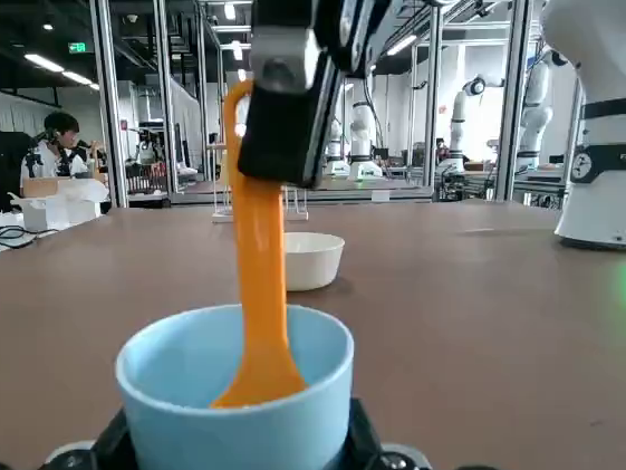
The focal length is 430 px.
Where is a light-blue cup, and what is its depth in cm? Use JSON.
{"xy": [250, 469], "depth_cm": 10.3}
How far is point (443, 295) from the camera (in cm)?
44.0
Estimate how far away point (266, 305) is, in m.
0.126
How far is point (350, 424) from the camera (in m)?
0.125
